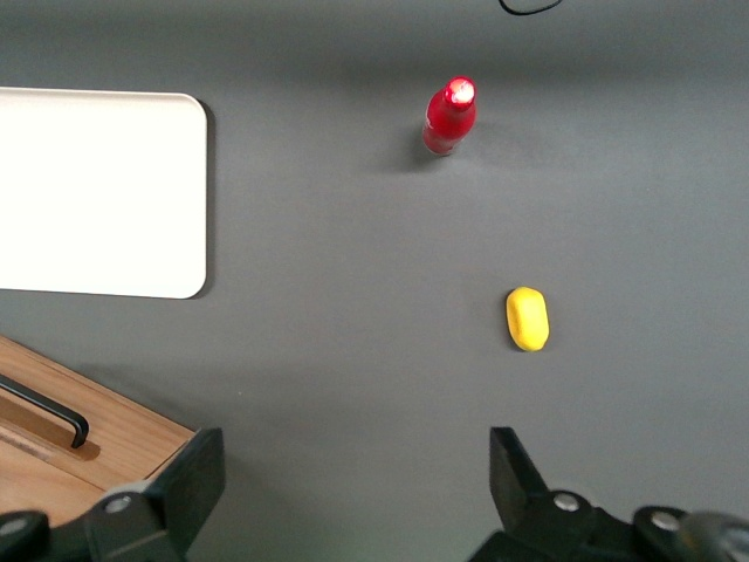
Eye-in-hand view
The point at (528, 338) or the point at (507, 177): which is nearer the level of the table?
point at (507, 177)

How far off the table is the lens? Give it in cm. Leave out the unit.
59.6

